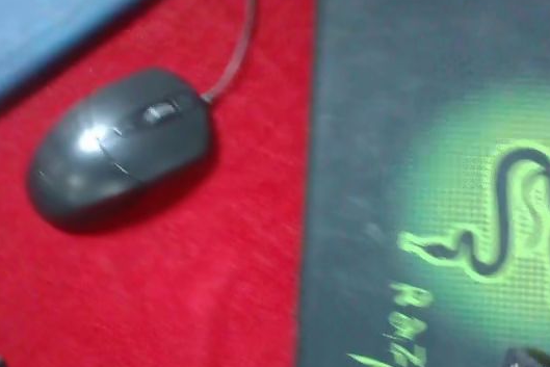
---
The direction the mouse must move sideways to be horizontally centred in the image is right.
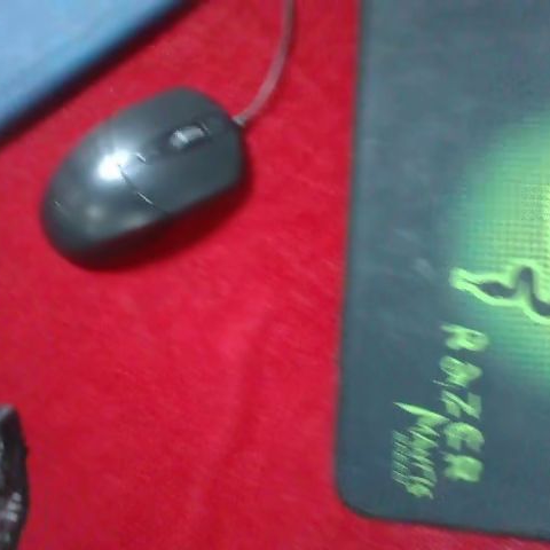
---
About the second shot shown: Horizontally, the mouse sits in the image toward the left.
